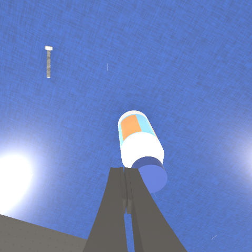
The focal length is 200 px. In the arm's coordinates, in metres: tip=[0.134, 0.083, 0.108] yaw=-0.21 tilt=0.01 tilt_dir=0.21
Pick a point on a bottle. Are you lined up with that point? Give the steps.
Bottle: pixel (141, 149)
Spot straight below the gripper: (115, 100)
Error right in the image ~ 0.022 m
Error up in the image ~ -0.019 m
Image right, in the arm's axes = (cos(yaw), sin(yaw)) = (cos(-0.21), sin(-0.21)) = (0.978, -0.208)
Image up, in the arm's axes = (-sin(yaw), cos(yaw)) = (0.208, 0.978)
Move = error right * image right + error up * image up = 0.022 * (0.978, -0.208) + (-0.019) * (0.208, 0.978) = (0.018, -0.023) m
Goal = tip + move = (0.134, 0.083) + (0.018, -0.023) = (0.152, 0.060) m
Distance to move = sqrt(0.018**2 + (-0.023)**2) = 0.029 m
Lined up (within 0.02 m)? 0.029 >= 0.02, so no
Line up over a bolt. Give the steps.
Bolt: pixel (48, 60)
Spot straight below the gripper: (115, 100)
Error right in the image ~ -0.084 m
Error up in the image ~ 0.051 m
Image right, in the arm's axes = (cos(yaw), sin(yaw)) = (cos(-0.21), sin(-0.21)) = (0.978, -0.208)
Image up, in the arm's axes = (-sin(yaw), cos(yaw)) = (0.208, 0.978)
Move = error right * image right + error up * image up = -0.084 * (0.978, -0.208) + 0.051 * (0.208, 0.978) = (-0.072, 0.067) m
Goal = tip + move = (0.134, 0.083) + (-0.072, 0.067) = (0.062, 0.150) m
Distance to move = sqrt((-0.072)**2 + 0.067**2) = 0.098 m
Lined up to begin with (within 0.02 m)? 0.098 >= 0.02, so no
